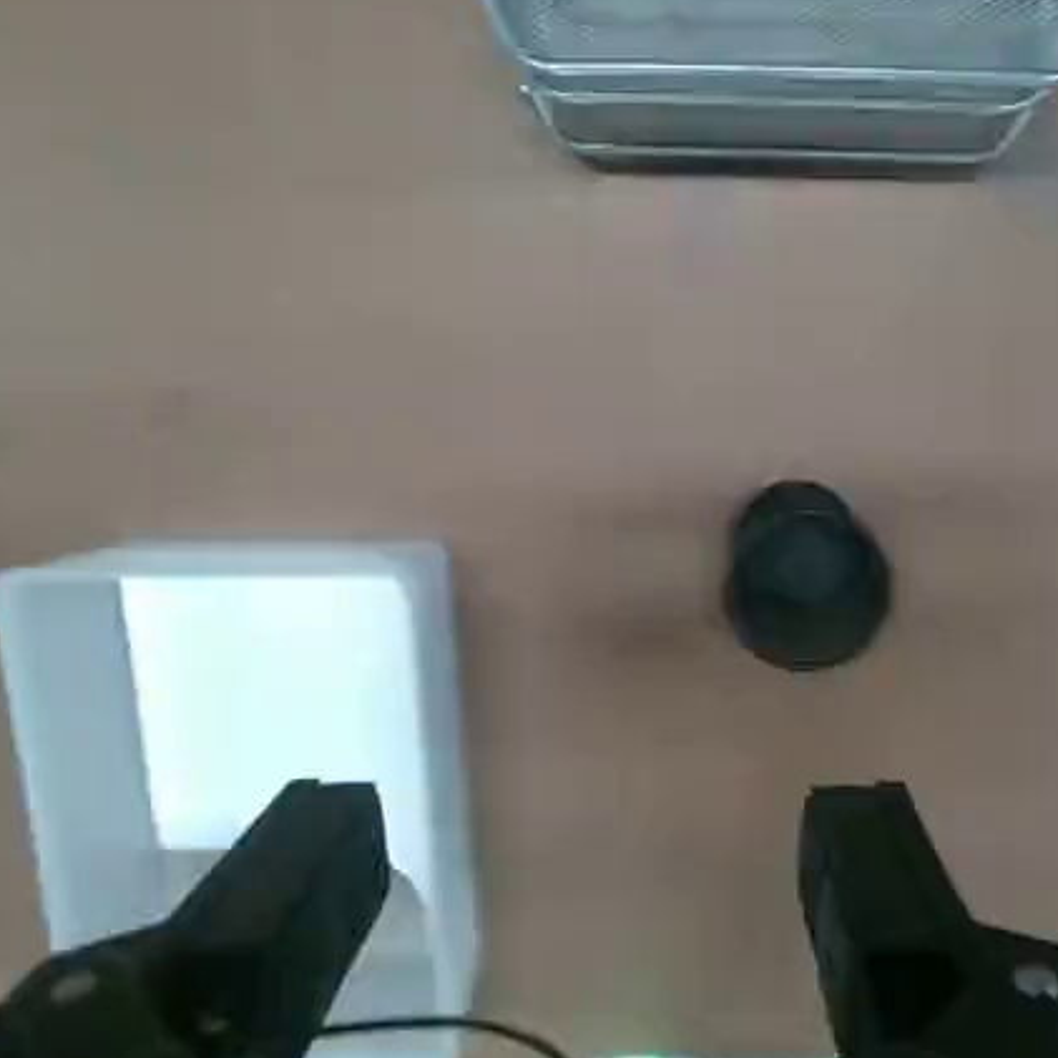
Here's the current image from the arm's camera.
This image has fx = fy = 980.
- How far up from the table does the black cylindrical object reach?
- 0.105 metres
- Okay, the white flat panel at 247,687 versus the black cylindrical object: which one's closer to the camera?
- The black cylindrical object
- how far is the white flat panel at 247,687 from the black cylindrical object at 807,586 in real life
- 0.388 metres
